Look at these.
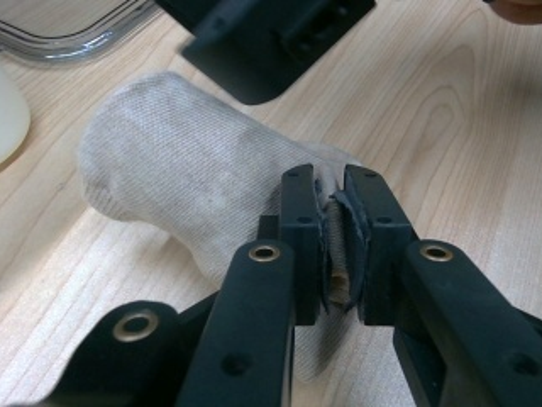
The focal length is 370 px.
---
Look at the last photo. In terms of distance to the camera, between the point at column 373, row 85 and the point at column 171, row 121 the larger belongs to the point at column 373, row 85.
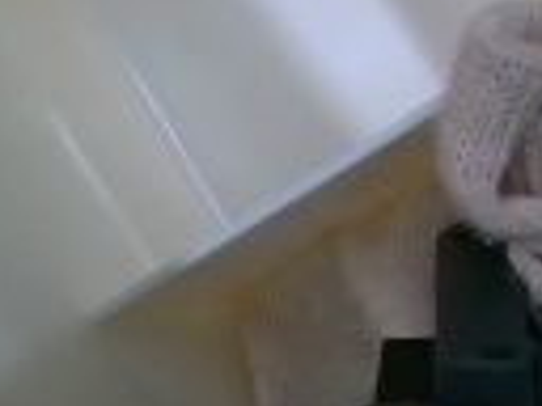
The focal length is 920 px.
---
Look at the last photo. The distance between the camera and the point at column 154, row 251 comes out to 5.6 inches.
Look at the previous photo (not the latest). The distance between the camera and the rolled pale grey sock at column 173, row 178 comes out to 3.7 inches.
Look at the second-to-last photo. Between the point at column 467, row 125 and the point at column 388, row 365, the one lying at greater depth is the point at column 467, row 125.
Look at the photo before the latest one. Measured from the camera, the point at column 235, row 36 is 3.3 inches away.
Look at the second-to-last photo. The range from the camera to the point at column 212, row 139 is 3.7 inches.
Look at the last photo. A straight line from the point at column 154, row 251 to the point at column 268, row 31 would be 1.4 inches long.
